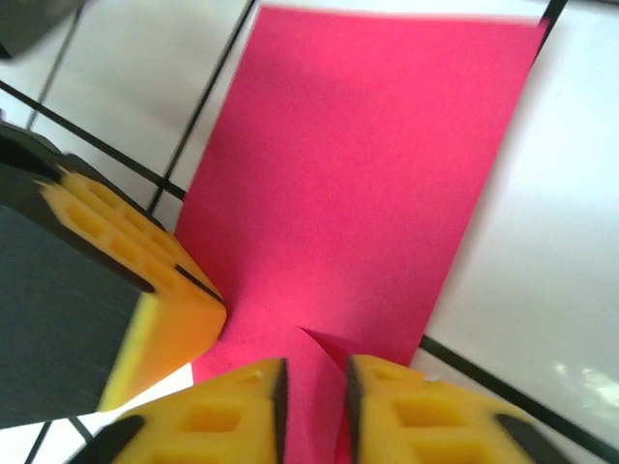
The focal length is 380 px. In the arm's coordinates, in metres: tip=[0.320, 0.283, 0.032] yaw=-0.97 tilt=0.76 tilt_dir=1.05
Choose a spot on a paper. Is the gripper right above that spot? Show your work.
Paper: pixel (355, 140)
Spot straight below the gripper: (342, 367)
Gap right in the image: about 0.008 m
Gap up in the image: about 0.068 m
Image right, in the arm's axes = (cos(yaw), sin(yaw)) = (cos(-0.97), sin(-0.97)) = (0.565, -0.825)
Image up, in the arm's axes = (-sin(yaw), cos(yaw)) = (0.825, 0.565)
Move = gap right * image right + gap up * image up = 0.008 * (0.565, -0.825) + 0.068 * (0.825, 0.565) = (0.061, 0.032) m
New position = tip + move = (0.320, 0.283) + (0.061, 0.032) = (0.381, 0.315) m
Length of the move = sqrt(0.061^2 + 0.032^2) = 0.069 m
Lined up (within 0.02 m)? 0.069 >= 0.02, so no
